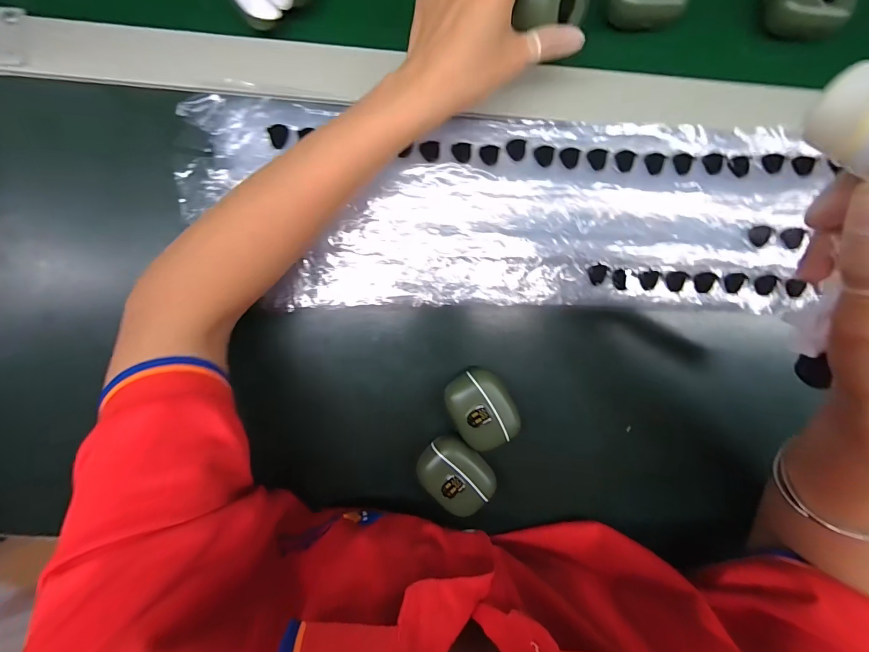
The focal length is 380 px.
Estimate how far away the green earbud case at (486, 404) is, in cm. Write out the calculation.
Edges: (463, 371), (500, 445)
Actual span ≈ 6.3 cm
Apparent span = √((500 - 463)² + (445 - 371)²) = 83 px
Distance = focal length · actual span / apparent span = 380 · 6.3 / 83 = 28.8 cm
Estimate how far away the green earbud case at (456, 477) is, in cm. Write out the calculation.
Edges: (427, 446), (484, 505)
Actual span ≈ 6.3 cm
Apparent span = √((484 - 427)² + (505 - 446)²) = 82 px
Distance = focal length · actual span / apparent span = 380 · 6.3 / 82 = 29.2 cm
